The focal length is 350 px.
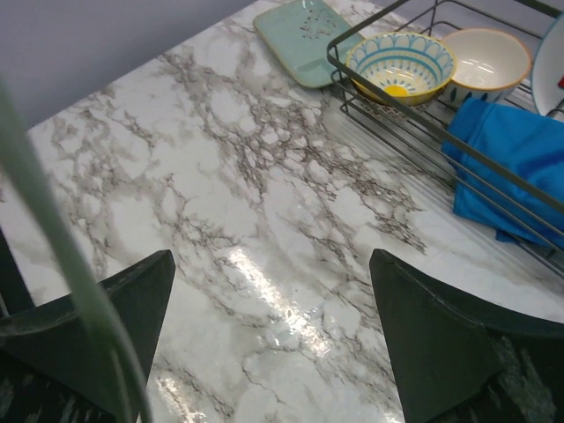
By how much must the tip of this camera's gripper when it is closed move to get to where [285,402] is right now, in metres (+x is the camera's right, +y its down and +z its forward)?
(0.007, 0.161, 0.179)

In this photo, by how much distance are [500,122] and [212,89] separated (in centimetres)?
40.8

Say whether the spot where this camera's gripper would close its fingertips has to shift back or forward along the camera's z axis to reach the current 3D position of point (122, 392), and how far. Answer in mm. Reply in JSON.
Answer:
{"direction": "back", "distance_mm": 45}

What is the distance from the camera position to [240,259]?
406mm

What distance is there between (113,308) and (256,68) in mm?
544

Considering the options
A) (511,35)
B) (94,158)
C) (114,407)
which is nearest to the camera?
(114,407)

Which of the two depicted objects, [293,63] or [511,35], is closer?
[511,35]

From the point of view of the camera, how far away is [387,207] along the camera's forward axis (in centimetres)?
42.1

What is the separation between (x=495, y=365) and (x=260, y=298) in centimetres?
33.2

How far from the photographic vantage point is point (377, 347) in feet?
1.131

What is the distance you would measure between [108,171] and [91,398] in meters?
0.465

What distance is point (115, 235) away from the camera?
1.436 feet

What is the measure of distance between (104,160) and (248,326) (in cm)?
32.8

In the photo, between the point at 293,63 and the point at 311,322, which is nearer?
the point at 311,322

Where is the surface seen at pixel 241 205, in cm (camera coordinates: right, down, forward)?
(-5.4, -1.0, 44.2)

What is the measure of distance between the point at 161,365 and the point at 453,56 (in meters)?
0.468

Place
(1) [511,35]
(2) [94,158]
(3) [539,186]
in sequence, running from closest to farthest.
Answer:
(3) [539,186]
(1) [511,35]
(2) [94,158]

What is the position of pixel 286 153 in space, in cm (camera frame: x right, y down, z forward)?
(0.3, -8.2, 47.6)

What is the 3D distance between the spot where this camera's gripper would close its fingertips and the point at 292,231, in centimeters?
26.9

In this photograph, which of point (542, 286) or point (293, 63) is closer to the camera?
point (542, 286)

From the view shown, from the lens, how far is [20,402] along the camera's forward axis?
0.066m

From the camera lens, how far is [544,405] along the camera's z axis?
0.055 m

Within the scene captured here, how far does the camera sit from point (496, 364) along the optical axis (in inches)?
2.41

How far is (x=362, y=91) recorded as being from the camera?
0.400 metres

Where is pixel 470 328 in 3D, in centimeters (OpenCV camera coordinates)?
(3.8, 2.4, 7.0)

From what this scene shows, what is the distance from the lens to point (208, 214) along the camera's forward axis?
0.440m

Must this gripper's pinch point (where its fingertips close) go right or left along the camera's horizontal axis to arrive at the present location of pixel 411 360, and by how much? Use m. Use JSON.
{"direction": "right", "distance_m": 0.044}
